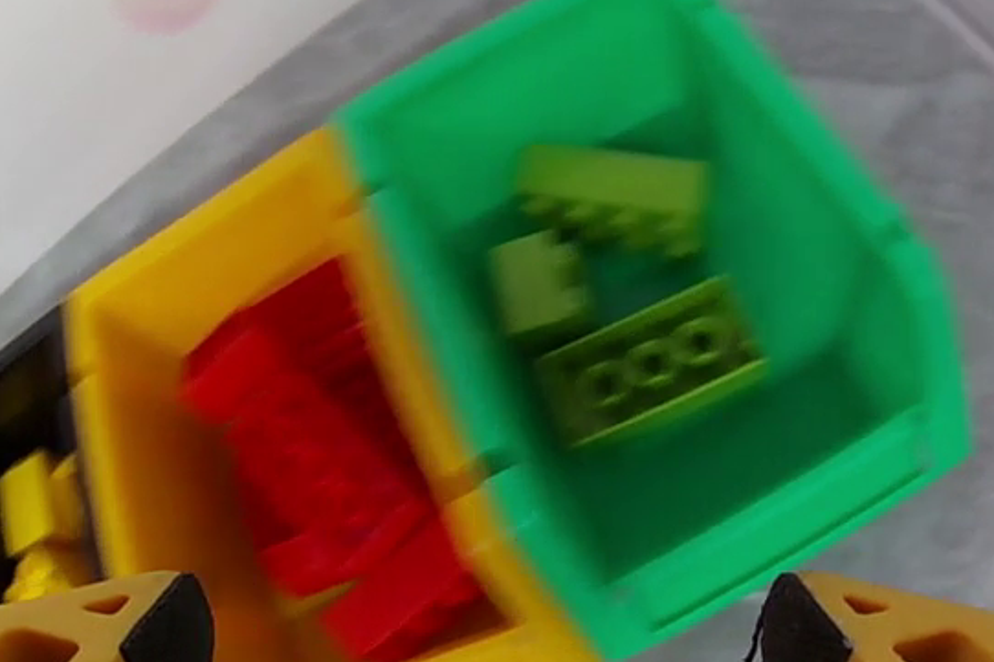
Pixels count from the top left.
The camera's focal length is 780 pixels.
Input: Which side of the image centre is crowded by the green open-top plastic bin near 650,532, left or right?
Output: Right.
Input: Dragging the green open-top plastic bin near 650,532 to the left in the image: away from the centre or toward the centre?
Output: Toward the centre.
